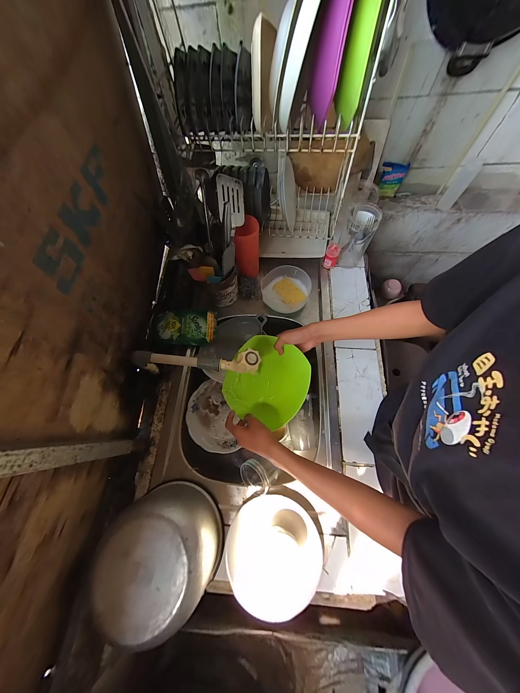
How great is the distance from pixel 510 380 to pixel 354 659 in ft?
2.587

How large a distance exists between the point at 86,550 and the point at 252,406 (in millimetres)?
457

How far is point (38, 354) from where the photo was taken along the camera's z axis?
317mm

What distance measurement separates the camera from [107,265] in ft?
1.541

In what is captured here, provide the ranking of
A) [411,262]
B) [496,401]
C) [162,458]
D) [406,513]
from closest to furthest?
[496,401] → [406,513] → [162,458] → [411,262]

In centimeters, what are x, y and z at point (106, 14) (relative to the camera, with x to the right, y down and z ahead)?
(-28.9, -62.5, 41.2)

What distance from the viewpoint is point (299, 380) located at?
0.549 m

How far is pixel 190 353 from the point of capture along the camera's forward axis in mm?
670

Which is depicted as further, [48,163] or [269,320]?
[269,320]

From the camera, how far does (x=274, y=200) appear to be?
85.5 centimetres

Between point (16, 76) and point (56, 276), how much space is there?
23.7cm

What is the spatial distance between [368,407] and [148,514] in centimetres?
54.6

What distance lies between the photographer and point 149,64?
51.4 centimetres

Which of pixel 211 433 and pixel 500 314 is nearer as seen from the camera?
pixel 500 314

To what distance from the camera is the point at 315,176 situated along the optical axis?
78.2 cm

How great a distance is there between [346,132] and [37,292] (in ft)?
2.126

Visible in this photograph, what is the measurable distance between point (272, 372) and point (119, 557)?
0.455 meters

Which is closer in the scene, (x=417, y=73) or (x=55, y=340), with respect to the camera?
(x=55, y=340)

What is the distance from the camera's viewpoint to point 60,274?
34.8cm

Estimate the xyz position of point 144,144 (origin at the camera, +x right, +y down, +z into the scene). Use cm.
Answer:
(-33.3, -58.3, 63.3)

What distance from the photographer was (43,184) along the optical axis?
31.4cm

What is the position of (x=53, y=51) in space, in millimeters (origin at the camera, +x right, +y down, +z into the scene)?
(-306, -438, 325)

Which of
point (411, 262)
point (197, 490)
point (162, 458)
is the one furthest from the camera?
point (411, 262)
